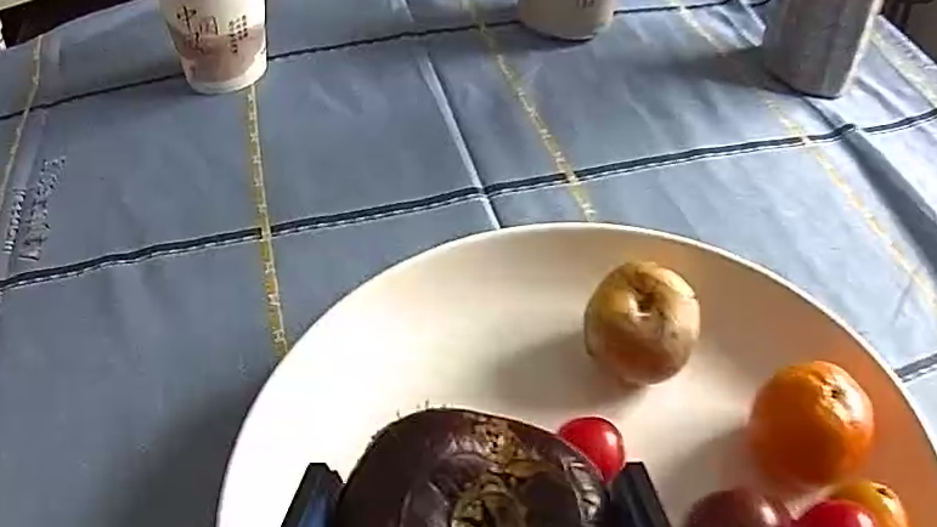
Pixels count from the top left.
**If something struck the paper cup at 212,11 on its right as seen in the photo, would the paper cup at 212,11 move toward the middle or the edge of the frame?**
The edge

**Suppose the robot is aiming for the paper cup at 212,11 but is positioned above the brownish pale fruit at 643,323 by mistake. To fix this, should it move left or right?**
Left

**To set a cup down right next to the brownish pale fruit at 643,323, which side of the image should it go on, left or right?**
Right

